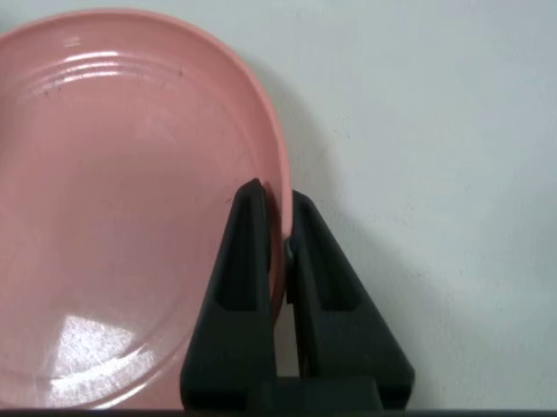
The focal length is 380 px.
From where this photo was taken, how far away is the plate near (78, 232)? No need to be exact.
Depth: 145 mm.

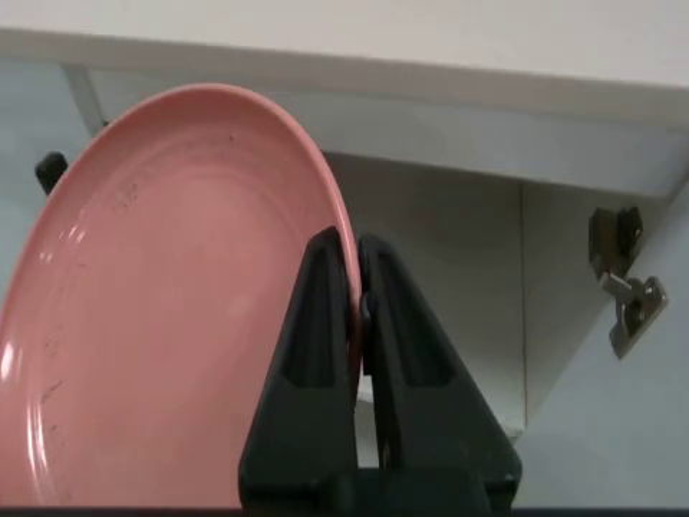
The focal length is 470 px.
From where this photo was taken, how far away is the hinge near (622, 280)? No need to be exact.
Depth: 304 mm.

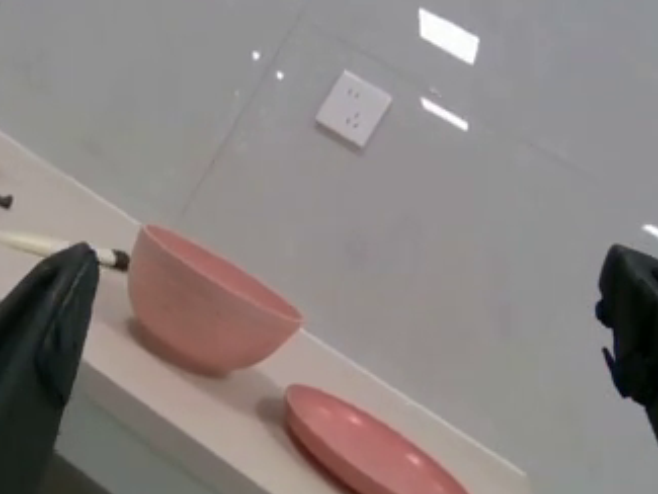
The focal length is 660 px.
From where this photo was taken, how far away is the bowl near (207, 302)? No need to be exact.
Depth: 442 mm.

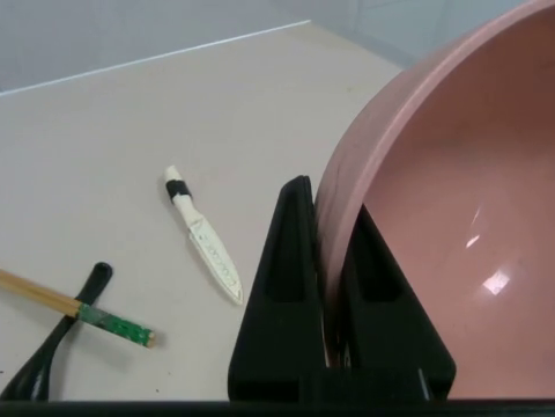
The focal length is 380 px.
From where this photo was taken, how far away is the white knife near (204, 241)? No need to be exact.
Depth: 394 mm.

